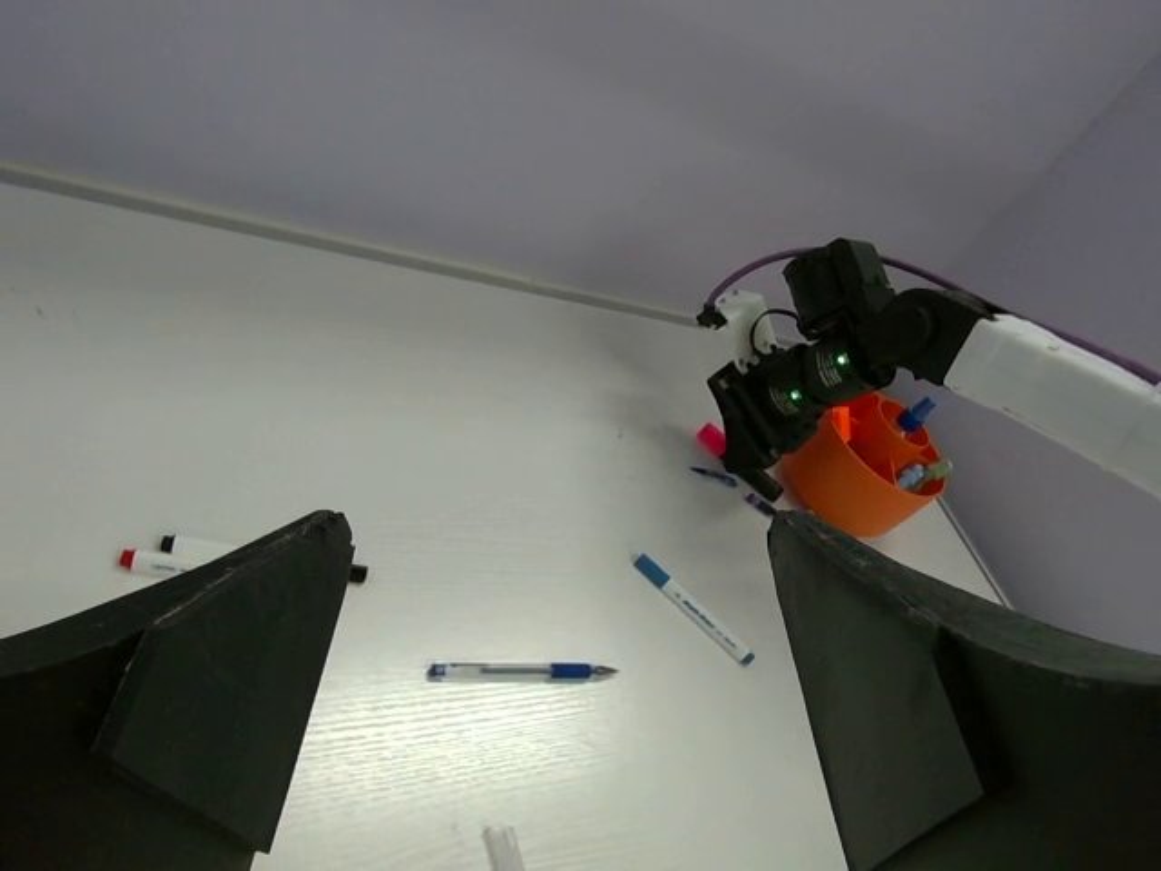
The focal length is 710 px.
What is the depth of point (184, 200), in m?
0.64
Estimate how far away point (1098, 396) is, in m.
0.44
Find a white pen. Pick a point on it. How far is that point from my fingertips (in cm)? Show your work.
Where the fingertips would meet: pixel (557, 523), depth ≈ 14.9 cm
White pen: pixel (643, 563), depth ≈ 58.3 cm
Forward = object depth - fingertip depth = 58.3 - 14.9 = 43.4 cm
Right of the fingertips ≈ 5.3 cm
Down from the fingertips ≈ 8.0 cm
Total distance = sqrt(forward^2 + right^2 + down^2) = sqrt(43.4^2 + 5.3^2 + 8.0^2) = 44.4 cm
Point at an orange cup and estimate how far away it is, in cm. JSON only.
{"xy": [844, 479], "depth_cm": 68.6}
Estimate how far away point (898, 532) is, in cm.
79.3
